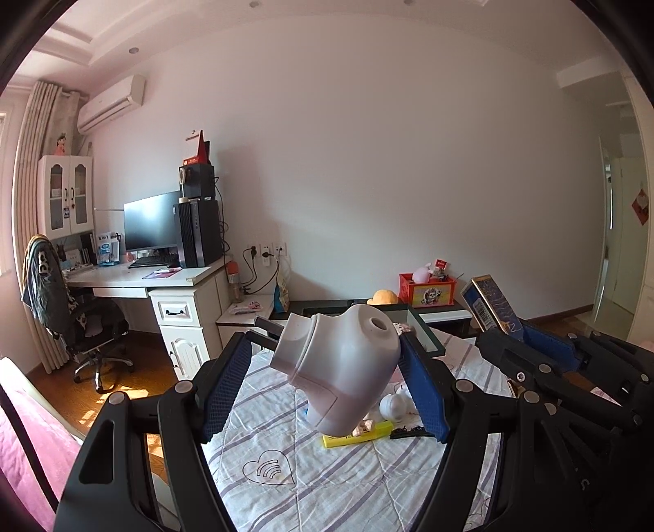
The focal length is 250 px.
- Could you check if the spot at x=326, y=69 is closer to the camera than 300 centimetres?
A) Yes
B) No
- A)
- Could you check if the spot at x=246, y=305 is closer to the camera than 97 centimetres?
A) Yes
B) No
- B)
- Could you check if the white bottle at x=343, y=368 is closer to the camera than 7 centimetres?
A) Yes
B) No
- B)
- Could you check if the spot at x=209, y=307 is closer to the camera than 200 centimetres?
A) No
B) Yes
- B)
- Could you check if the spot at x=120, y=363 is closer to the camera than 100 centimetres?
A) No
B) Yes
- A)
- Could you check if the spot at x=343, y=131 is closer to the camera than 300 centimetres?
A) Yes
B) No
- A)
